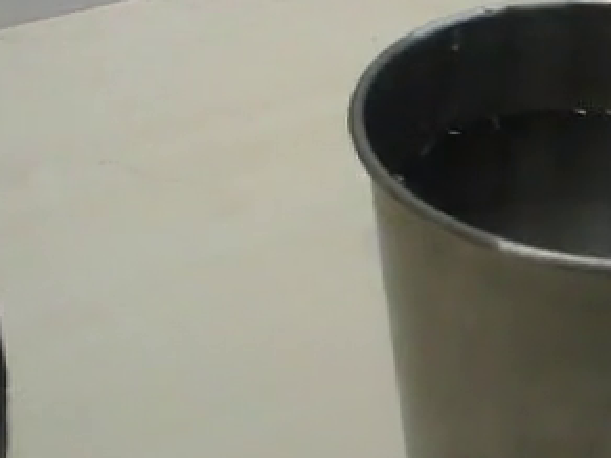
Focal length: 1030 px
Operator: Give me the range from the camera to the cup at (609,327). Roughly is fine. Tell me briefly.
Robot: Depth: 15 cm.
Operator: Depth difference? pixel (252,74) vs. pixel (342,235). Roughly is fine. Tell me briefly.
Robot: 10 cm behind.
Operator: Pixel (80,80) — depth? Roughly is fine. Tell me briefly.
Robot: Depth: 50 cm.
Operator: distance from pixel (373,78) to pixel (409,312)? Roughly is fine. Tell me briefly.
Robot: Close to 4 cm.
Operator: What depth would a depth sensor at the camera report for pixel (430,339)? Roughly is fine. Tell me briefly.
Robot: About 17 cm.
Operator: What's the camera depth reading for pixel (212,57)? Roughly is fine. Tell me briefly.
Robot: Roughly 50 cm.
